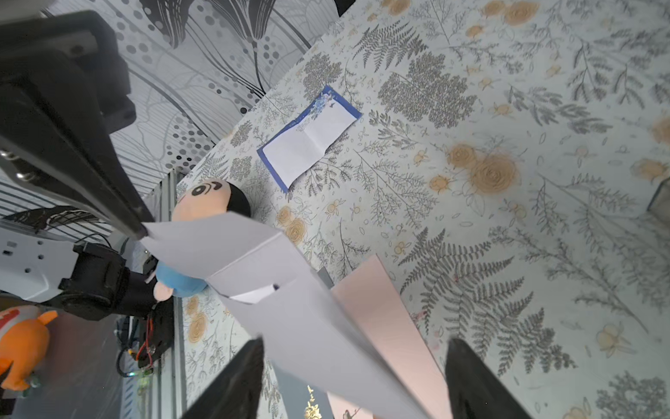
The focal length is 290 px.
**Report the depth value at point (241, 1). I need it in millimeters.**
Depth: 562 millimeters.

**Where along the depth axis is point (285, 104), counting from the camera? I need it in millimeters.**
About 569 millimeters from the camera.

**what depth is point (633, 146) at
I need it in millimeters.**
Looks like 229 millimeters.

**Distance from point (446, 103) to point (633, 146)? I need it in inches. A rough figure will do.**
Roughly 7 inches in a straight line.

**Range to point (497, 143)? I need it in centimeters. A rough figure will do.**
30 centimeters from the camera.

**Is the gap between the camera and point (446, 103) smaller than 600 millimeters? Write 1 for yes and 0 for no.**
1

